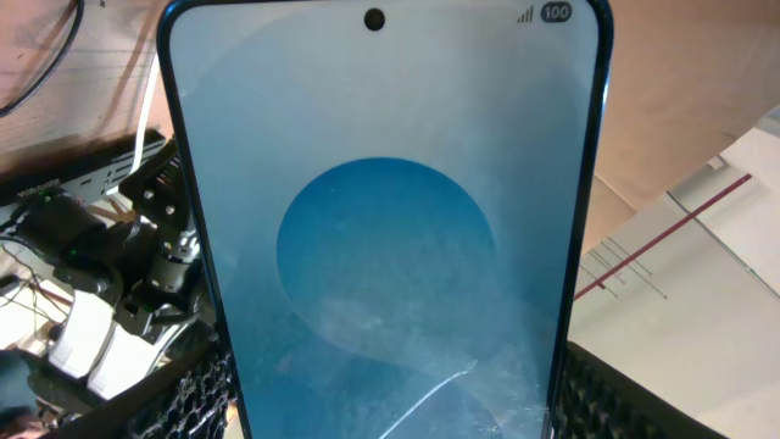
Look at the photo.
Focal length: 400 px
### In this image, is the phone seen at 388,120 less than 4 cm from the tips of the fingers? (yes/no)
no

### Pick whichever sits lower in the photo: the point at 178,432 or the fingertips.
the point at 178,432

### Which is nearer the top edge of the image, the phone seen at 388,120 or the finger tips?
the phone seen at 388,120

